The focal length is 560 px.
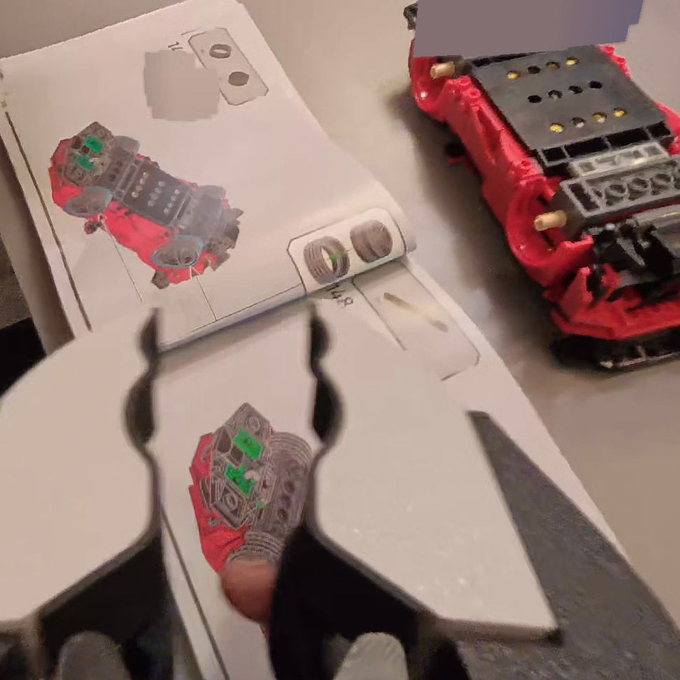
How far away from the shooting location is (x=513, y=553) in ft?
0.249

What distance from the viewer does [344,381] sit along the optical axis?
0.102 meters

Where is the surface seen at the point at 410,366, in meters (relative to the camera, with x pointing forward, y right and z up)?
(0.109, 0.012, -0.005)

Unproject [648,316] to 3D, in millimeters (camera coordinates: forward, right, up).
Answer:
(211, 100, 7)

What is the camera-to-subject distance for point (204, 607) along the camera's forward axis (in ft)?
0.521

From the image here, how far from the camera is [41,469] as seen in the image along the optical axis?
0.074 meters

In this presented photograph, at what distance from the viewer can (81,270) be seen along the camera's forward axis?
0.627 feet

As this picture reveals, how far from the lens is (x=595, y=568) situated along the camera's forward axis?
0.076 metres

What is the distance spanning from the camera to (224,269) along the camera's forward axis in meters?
0.194

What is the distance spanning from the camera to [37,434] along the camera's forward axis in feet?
0.262

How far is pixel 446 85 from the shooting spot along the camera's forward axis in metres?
0.239
